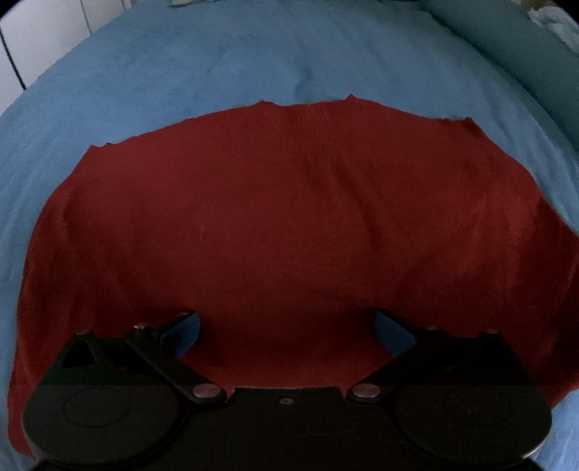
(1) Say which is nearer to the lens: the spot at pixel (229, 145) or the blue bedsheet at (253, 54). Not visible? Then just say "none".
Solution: The spot at pixel (229, 145) sits closer.
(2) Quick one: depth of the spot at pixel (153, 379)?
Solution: That's 6.2 centimeters.
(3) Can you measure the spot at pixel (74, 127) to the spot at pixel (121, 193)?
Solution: It comes to 14.8 centimeters.
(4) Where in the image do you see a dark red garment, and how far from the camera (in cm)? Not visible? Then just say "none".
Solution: (289, 225), 14.7 centimeters
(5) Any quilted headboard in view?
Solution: no
